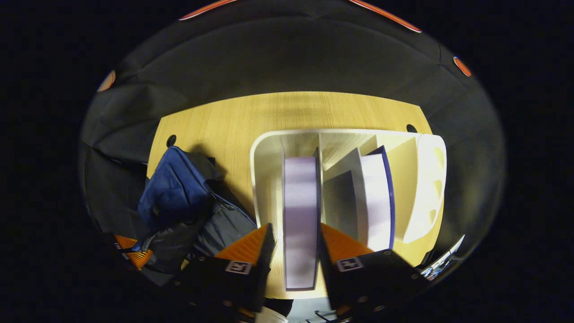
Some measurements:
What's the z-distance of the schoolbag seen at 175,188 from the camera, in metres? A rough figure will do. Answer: Approximately 0.27 metres.
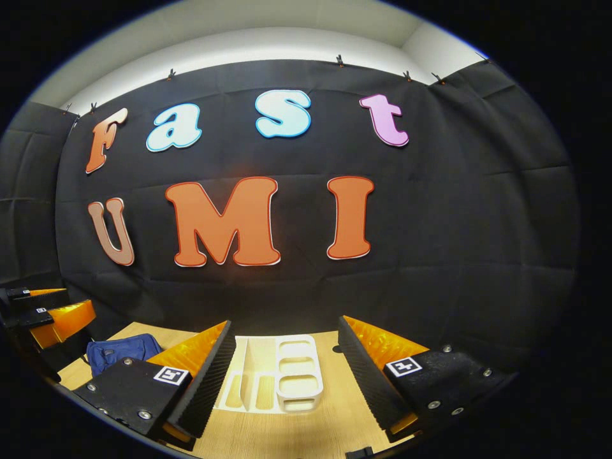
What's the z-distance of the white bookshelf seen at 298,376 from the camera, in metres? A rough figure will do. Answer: Approximately 0.38 metres.
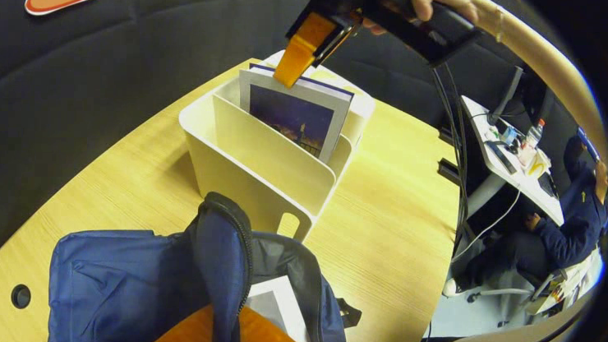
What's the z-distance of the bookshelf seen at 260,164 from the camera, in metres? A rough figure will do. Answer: Approximately 0.45 metres.
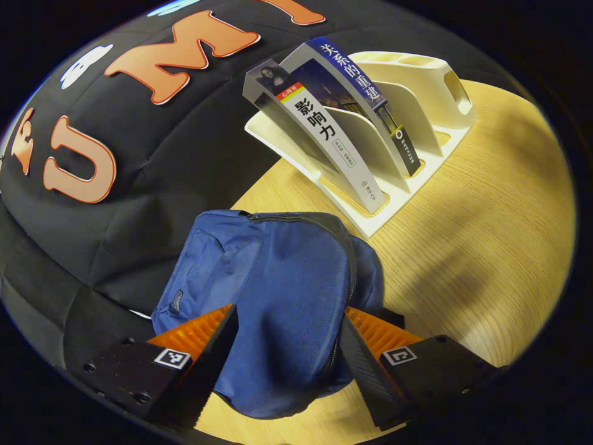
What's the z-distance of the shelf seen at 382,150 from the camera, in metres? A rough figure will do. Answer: Approximately 0.20 metres.
